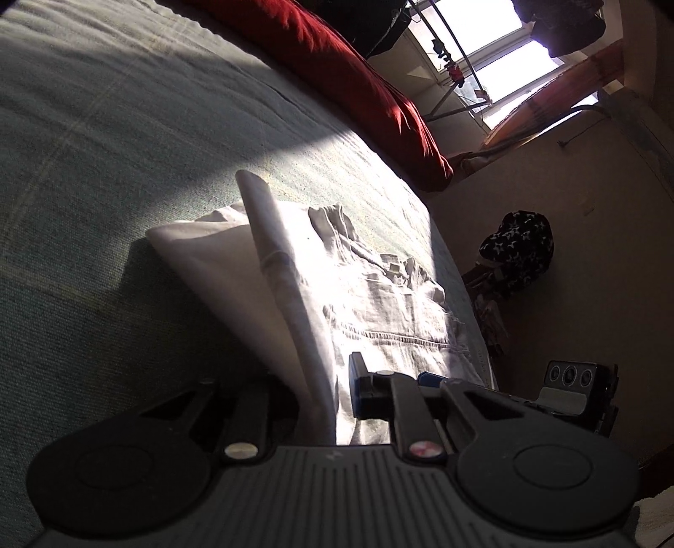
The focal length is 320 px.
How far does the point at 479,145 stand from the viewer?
1.903 m

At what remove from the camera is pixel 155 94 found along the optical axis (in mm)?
191

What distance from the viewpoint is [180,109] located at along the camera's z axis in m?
0.208

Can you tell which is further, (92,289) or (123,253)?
(123,253)

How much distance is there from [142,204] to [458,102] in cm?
264.4

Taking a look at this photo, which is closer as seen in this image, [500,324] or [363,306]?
[363,306]

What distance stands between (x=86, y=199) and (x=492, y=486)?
0.185 meters

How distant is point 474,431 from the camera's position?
6.1 centimetres

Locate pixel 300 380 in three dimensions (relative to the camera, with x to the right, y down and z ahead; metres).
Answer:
(-0.011, 0.033, 0.107)

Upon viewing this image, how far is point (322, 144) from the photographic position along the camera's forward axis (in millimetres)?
426

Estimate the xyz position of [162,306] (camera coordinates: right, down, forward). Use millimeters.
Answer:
(-79, 10, 131)

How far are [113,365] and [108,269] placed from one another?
44 mm

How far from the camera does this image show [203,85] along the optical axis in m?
0.256

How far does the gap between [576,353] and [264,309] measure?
5.592 feet

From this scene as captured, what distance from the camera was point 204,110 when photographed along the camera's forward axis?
9.21 inches

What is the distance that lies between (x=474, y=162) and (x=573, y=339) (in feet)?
4.230

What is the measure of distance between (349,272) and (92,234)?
20.1 cm

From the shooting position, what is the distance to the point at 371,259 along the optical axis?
335 mm

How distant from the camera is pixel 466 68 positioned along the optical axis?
1965 mm

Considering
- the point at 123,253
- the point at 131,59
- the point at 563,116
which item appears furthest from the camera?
the point at 563,116

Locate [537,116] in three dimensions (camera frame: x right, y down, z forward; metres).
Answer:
(1.326, -1.086, 1.499)

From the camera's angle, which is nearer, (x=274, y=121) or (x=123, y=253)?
(x=123, y=253)

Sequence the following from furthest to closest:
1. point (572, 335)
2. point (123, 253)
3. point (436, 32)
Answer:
point (436, 32) → point (572, 335) → point (123, 253)
